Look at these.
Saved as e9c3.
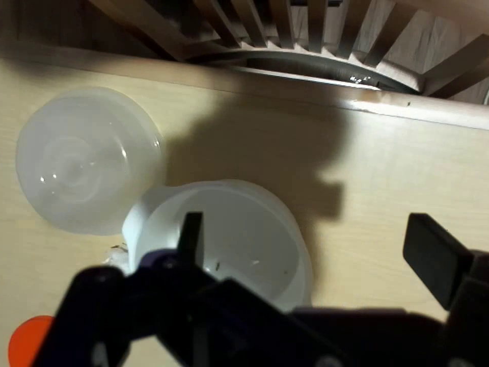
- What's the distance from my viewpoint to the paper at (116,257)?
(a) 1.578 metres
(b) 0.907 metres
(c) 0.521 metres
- c
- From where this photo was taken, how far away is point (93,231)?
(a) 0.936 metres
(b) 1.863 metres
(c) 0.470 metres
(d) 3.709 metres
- c
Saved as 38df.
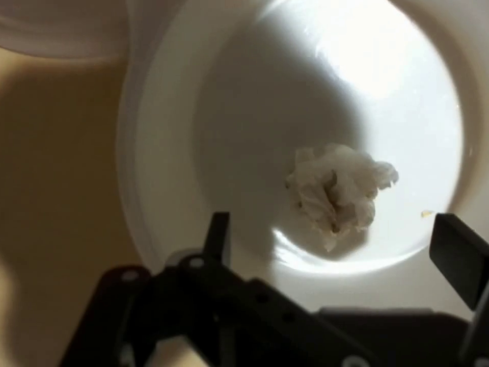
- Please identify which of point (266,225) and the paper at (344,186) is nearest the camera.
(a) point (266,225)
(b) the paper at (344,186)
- b
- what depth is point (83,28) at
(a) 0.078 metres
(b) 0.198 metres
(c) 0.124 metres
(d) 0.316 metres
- b
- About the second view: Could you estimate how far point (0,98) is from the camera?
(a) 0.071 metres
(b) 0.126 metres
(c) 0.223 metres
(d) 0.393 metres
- c
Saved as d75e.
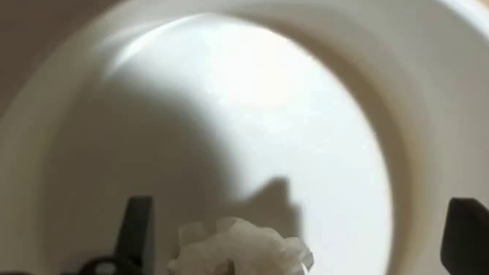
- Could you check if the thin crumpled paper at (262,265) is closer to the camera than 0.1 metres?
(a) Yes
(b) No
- b
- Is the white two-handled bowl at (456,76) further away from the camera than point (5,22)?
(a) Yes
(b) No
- a
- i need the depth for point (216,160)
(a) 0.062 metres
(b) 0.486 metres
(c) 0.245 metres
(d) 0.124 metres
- c
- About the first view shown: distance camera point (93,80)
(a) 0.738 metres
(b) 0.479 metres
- b
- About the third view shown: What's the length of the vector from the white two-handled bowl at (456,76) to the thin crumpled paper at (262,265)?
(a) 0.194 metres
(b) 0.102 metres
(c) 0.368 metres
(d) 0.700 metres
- b
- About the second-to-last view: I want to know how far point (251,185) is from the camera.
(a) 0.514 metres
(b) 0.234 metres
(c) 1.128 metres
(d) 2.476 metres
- b
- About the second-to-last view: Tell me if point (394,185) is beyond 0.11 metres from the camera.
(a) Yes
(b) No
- a
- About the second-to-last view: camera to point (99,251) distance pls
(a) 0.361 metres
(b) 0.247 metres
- b
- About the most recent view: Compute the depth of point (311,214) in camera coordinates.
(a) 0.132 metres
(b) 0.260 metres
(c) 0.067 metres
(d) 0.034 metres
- b
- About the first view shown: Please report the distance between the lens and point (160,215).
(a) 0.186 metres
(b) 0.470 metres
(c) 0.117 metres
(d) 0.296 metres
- b
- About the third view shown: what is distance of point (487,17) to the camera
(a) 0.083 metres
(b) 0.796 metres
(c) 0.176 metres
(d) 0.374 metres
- c
